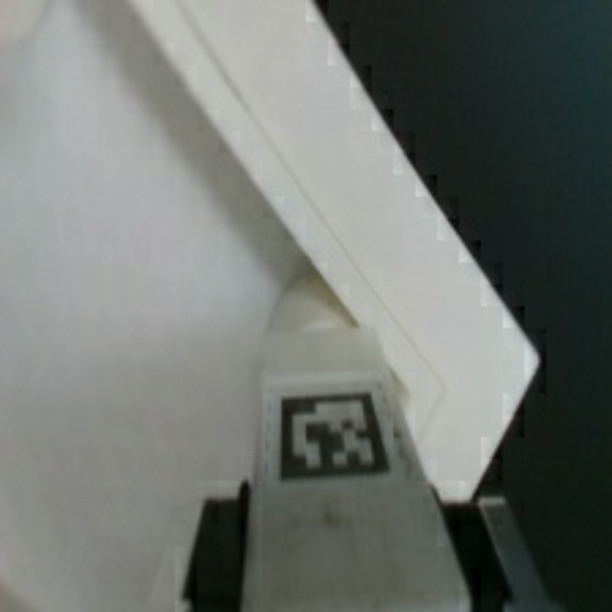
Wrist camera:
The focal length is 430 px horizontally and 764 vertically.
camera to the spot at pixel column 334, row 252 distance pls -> 11.4 cm
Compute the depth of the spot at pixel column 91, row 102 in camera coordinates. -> 12.9 cm
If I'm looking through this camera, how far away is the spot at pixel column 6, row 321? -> 13.8 cm
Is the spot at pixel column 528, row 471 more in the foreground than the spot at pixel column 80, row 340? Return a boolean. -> False
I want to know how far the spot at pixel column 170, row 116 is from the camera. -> 13.1 cm
